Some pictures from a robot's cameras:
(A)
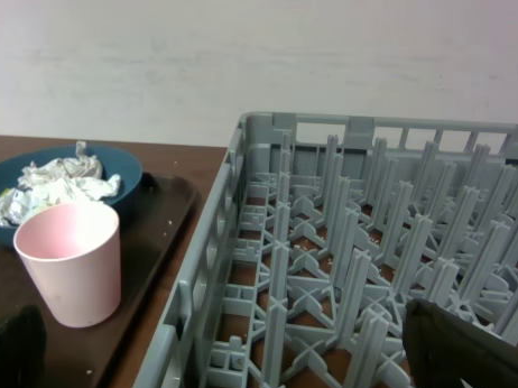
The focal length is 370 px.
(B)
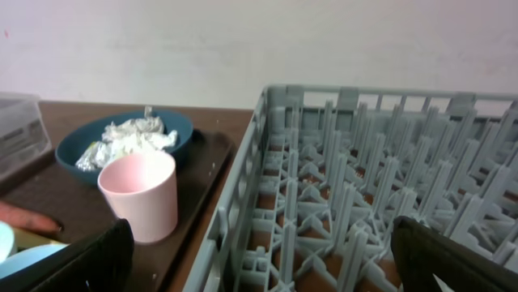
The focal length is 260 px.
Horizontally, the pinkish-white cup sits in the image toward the left.
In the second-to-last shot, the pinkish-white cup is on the left.
